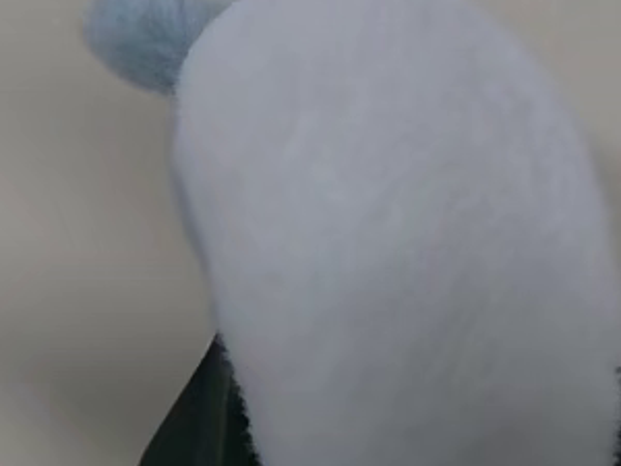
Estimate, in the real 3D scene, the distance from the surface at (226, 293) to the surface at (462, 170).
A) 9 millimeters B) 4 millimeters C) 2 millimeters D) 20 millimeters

D) 20 millimeters

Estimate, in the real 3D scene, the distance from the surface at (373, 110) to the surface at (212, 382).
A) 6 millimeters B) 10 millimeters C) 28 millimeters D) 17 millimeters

C) 28 millimeters

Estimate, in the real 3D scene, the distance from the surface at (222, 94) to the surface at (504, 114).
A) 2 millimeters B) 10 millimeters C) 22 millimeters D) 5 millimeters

C) 22 millimeters

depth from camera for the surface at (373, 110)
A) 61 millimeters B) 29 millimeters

A) 61 millimeters

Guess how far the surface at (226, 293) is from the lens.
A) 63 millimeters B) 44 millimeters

A) 63 millimeters

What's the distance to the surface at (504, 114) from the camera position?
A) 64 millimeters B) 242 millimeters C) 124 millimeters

A) 64 millimeters

